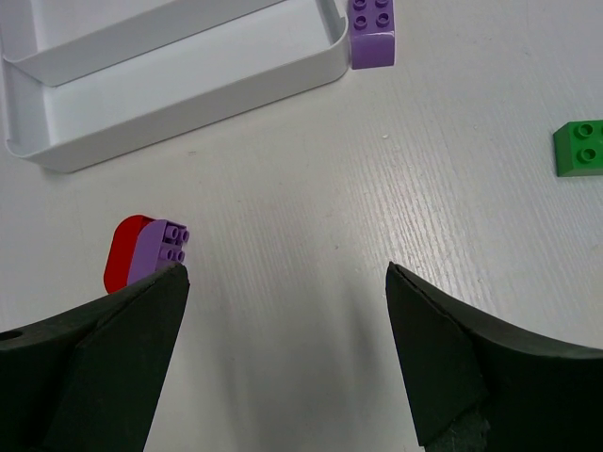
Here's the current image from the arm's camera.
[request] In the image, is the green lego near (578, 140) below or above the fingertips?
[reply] Above.
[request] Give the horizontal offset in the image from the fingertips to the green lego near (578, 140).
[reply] Right 18.2 centimeters.
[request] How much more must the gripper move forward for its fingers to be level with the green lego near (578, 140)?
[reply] 11.2 centimeters.
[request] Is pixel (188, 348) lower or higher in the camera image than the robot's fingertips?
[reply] Lower.
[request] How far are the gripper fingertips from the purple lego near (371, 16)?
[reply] 21.8 centimeters.
